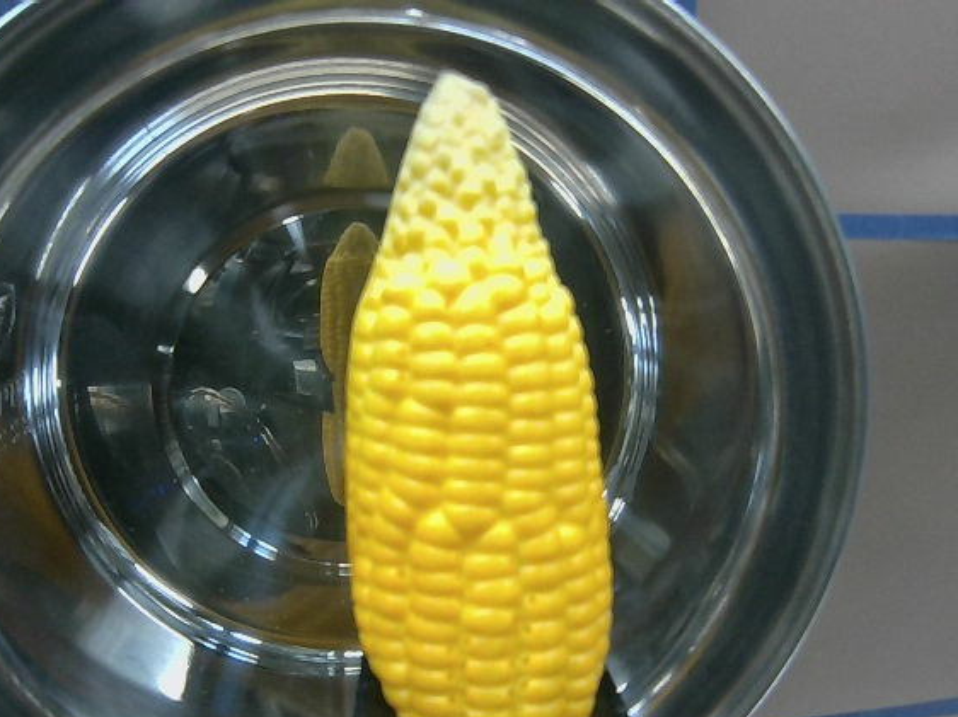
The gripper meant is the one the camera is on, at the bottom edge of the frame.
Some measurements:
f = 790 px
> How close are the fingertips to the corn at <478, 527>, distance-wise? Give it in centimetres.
6.0
